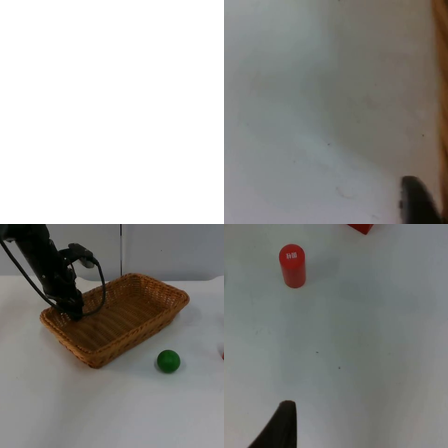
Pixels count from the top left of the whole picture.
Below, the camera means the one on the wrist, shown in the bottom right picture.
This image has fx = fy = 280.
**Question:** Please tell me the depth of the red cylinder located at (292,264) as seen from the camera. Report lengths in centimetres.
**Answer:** Its depth is about 31.8 cm.

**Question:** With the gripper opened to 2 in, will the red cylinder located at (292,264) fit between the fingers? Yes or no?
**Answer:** yes

